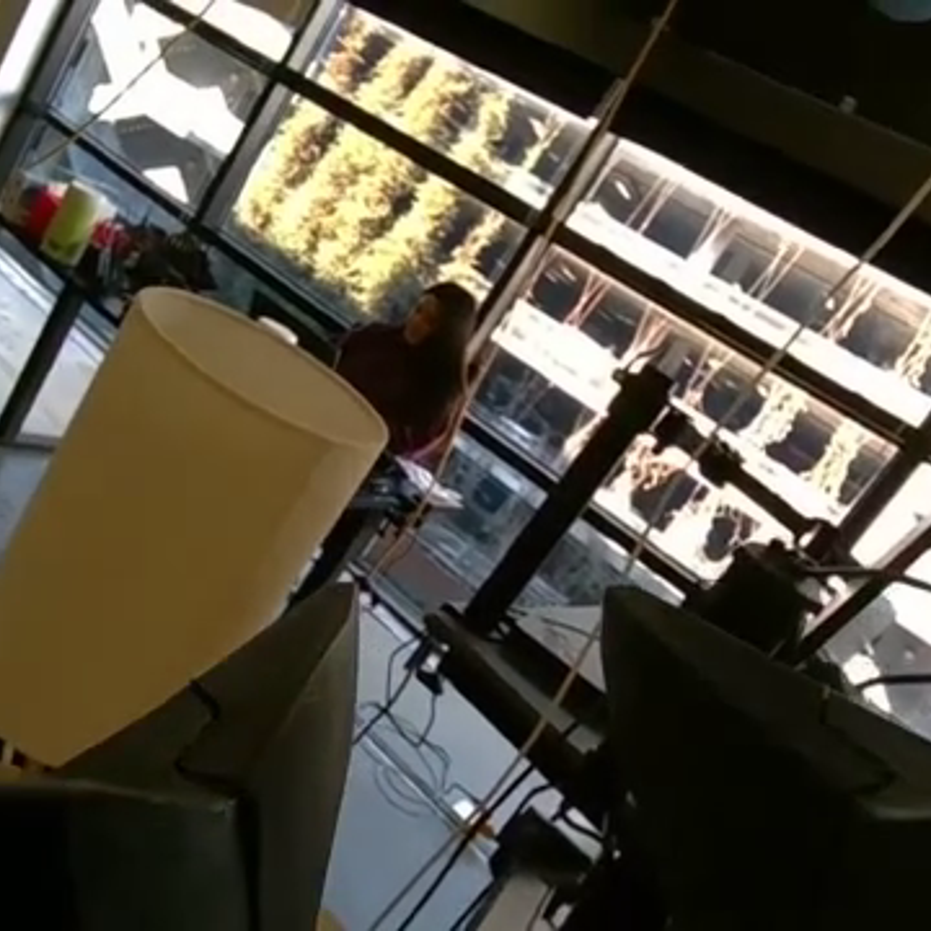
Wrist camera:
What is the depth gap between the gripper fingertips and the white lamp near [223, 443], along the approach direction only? 286 millimeters
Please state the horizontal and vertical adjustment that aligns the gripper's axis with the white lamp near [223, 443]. left 96 millimeters / down 68 millimeters
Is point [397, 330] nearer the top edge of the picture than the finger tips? yes
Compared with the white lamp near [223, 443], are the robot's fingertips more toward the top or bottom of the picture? bottom
